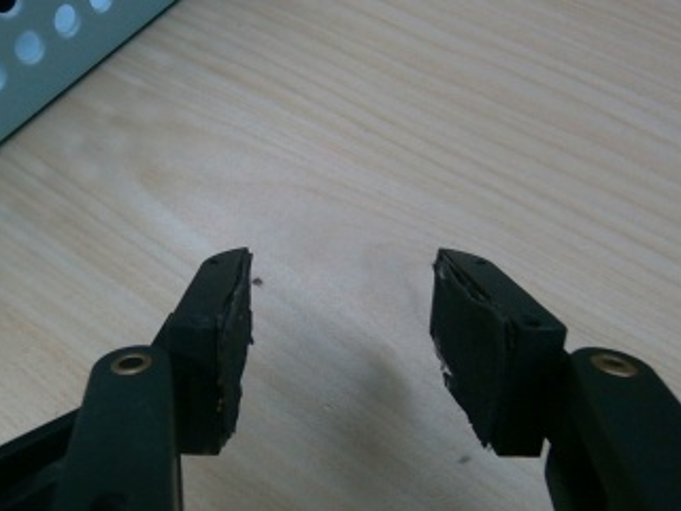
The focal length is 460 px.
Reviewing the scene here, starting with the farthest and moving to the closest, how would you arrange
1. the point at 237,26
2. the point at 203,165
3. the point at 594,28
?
the point at 594,28 → the point at 237,26 → the point at 203,165

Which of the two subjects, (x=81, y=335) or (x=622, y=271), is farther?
(x=622, y=271)

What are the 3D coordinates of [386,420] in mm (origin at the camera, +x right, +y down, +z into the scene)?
(11, 42, 120)

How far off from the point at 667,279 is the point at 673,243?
0.049 ft

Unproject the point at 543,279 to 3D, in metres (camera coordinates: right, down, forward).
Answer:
(0.061, 0.007, 0.146)

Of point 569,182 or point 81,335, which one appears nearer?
point 81,335

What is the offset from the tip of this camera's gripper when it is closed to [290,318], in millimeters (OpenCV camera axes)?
(-13, 9, 15)

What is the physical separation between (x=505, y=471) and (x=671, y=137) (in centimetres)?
14.3

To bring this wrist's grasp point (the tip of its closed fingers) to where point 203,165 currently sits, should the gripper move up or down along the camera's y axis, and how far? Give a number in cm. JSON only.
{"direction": "up", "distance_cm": 3.8}

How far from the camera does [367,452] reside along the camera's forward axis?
11.5 centimetres

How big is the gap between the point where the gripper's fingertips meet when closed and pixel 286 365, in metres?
0.026

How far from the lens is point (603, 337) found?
5.54 inches

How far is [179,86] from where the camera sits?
0.159 m

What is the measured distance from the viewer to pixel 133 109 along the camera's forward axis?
5.95 inches

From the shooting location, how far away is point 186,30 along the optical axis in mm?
172

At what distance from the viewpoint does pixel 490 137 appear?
0.169m

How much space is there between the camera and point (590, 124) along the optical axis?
0.180m

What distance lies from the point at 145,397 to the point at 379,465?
73 millimetres

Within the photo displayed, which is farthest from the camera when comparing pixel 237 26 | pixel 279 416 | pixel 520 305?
pixel 237 26

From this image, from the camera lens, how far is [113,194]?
136 mm

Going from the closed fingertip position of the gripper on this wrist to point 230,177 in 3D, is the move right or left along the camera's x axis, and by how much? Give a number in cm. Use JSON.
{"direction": "left", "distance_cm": 3.4}

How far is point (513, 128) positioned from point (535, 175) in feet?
0.069

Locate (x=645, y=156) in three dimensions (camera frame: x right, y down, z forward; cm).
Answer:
(11.0, -3.6, 17.6)

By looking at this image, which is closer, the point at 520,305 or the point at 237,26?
the point at 520,305

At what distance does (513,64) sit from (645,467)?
17.2 centimetres

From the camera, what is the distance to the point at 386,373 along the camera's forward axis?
0.410 feet

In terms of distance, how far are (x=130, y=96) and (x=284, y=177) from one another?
6.2 centimetres
